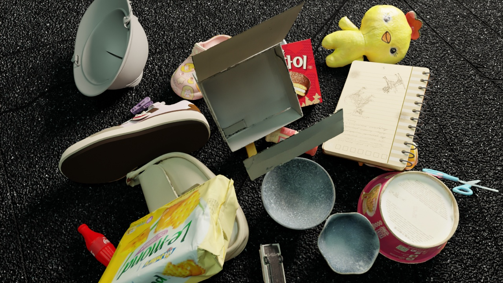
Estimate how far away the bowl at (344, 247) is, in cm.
65.5
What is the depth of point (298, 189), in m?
0.661
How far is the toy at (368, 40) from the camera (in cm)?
80.3
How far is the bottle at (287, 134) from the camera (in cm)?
74.1
